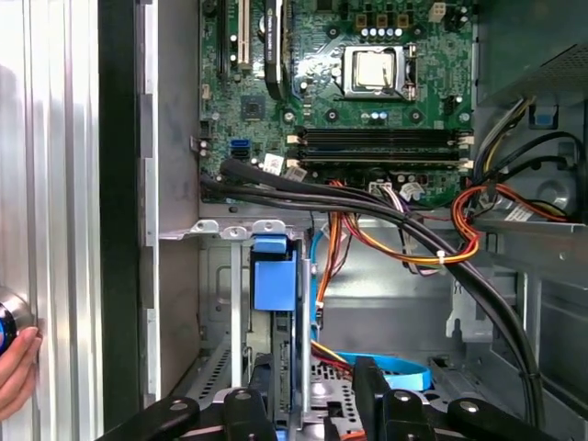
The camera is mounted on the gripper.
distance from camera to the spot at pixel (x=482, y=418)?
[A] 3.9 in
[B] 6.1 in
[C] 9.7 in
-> A
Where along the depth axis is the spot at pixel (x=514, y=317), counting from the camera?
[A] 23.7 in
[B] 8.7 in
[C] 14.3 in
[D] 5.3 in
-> B
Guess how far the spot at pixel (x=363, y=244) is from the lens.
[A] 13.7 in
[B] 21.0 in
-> A
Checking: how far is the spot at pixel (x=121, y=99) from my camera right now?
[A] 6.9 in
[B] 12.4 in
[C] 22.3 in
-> A
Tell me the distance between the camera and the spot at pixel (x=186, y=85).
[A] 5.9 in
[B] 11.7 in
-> B
